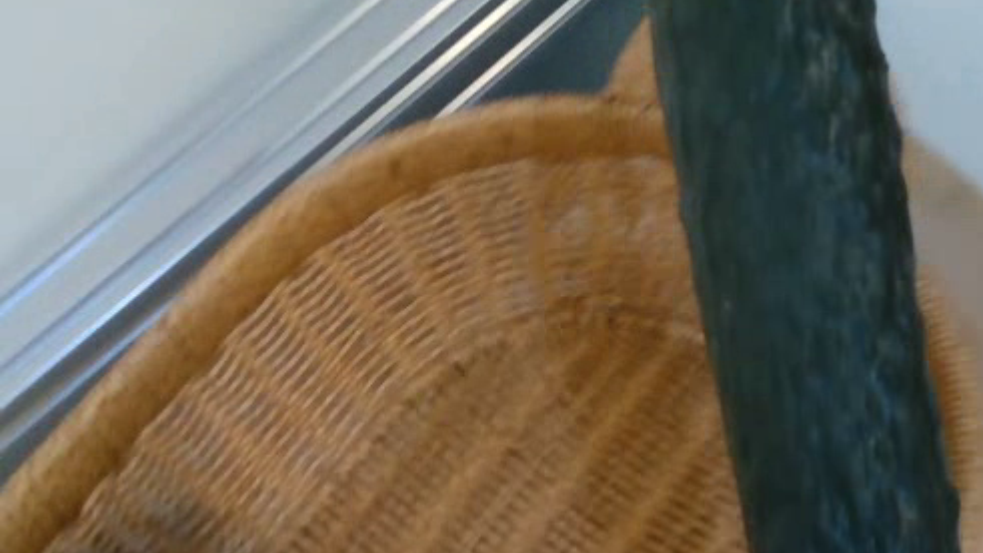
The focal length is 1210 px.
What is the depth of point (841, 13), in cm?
15.5
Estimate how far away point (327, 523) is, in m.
0.43
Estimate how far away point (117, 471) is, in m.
0.40
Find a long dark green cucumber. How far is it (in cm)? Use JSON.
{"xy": [785, 135], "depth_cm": 15.3}
